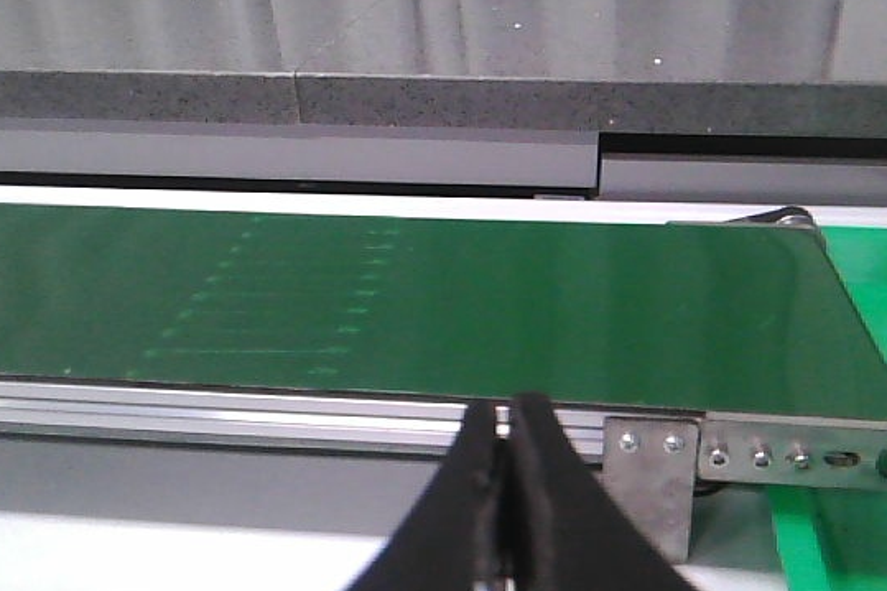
sideways move needed to align with the metal bracket near [649, 451]? Roughly is fine. Write numbers in words. -> Right: five centimetres.
Along the approach direction, how far must the gripper still advance to reach the metal bracket near [649, 451]? Roughly is fine. Write numbers in words. -> Fifteen centimetres.
